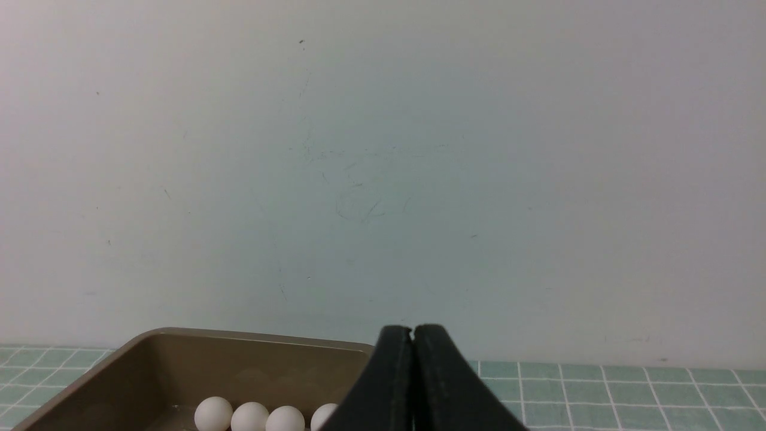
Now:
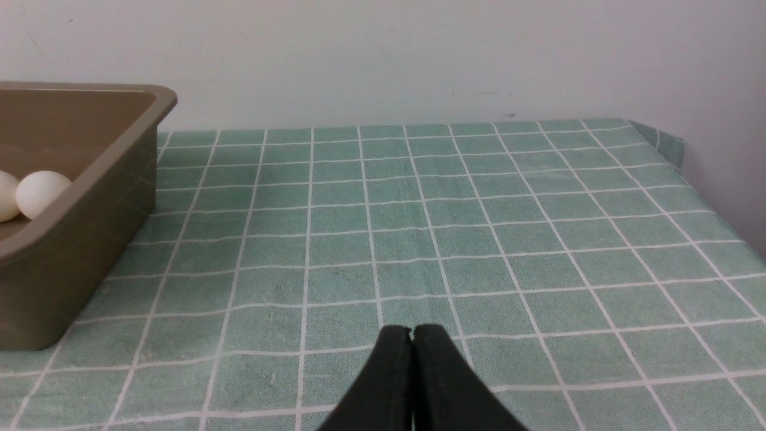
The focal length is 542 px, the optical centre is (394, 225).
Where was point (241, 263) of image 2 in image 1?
out of view
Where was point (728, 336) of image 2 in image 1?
out of view
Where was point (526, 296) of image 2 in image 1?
out of view
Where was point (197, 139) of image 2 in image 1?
hidden
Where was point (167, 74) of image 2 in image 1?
[370, 315]
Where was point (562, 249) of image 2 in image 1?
out of view
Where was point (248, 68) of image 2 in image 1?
[431, 313]
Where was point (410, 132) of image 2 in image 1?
[565, 373]
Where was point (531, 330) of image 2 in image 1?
out of view
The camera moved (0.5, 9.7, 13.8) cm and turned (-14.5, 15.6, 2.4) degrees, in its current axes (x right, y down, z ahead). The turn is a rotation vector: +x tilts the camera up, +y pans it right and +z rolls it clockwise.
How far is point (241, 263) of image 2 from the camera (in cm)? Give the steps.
In image 1: out of view, so can't triangulate
Estimated depth: about 39.2 cm
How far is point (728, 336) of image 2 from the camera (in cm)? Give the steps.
In image 1: out of view, so can't triangulate
Estimated depth: about 33.4 cm
